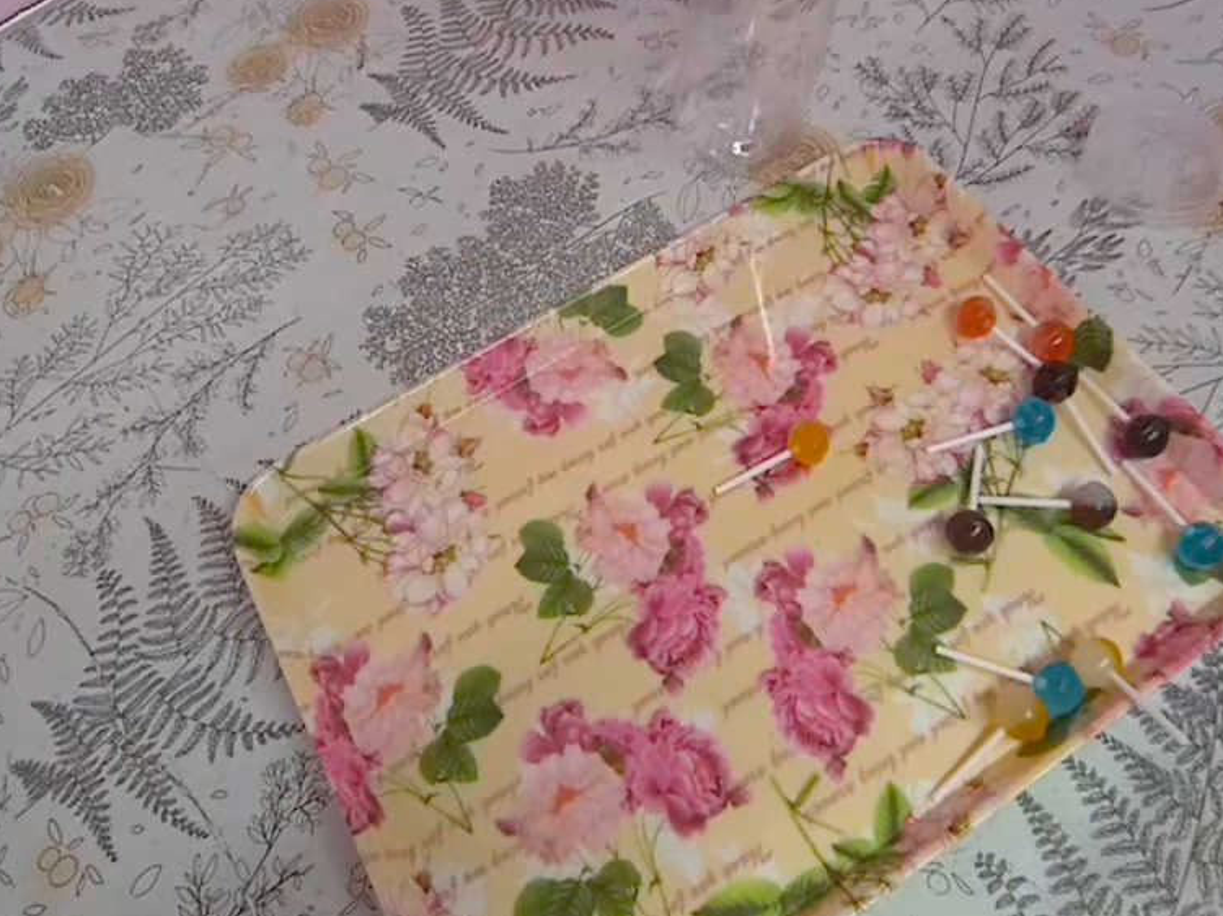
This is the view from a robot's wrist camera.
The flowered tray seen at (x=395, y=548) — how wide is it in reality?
~293 millimeters
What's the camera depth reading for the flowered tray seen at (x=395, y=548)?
~371 millimeters
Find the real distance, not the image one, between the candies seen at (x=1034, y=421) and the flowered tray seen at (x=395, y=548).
~219 millimeters
